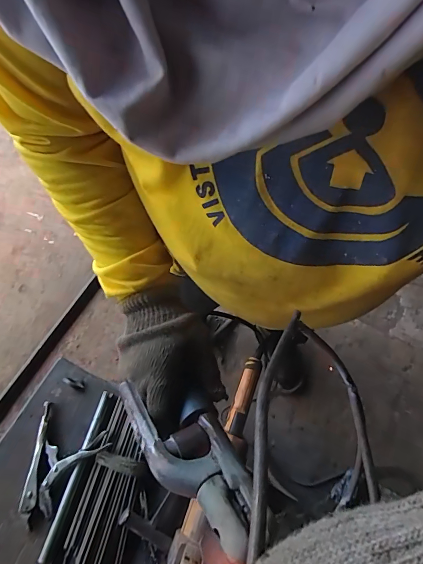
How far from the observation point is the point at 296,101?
12.8 centimetres

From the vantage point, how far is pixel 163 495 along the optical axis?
0.611 m

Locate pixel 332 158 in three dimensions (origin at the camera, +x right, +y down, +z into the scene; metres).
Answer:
(0.068, -0.070, 0.197)

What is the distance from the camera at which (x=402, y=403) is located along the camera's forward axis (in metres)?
1.171

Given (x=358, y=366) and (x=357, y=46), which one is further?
(x=358, y=366)

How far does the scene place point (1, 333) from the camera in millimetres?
1209

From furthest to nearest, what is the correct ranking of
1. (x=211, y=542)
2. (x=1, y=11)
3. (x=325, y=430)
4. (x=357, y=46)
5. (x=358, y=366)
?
(x=358, y=366), (x=325, y=430), (x=211, y=542), (x=1, y=11), (x=357, y=46)

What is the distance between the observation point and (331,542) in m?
0.096

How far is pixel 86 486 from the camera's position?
0.587 meters

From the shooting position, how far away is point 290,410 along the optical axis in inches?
44.22

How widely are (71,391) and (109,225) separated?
41.5 cm

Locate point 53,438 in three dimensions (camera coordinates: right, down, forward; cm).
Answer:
(-26.0, 25.6, 60.9)

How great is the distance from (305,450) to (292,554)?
1.070 meters

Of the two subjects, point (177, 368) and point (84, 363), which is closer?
point (177, 368)

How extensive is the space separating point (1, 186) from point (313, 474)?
1597 mm

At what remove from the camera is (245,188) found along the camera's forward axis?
0.230 meters

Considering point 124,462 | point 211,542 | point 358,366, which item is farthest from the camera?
point 358,366

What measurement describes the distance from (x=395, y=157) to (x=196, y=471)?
0.255 m

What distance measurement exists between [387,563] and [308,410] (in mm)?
1110

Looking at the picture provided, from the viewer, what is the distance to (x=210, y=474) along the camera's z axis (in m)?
0.280

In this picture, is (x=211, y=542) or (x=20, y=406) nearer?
(x=211, y=542)

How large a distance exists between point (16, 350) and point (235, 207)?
117.3 cm

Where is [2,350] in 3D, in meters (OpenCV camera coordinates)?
(-0.679, 0.218, 1.186)
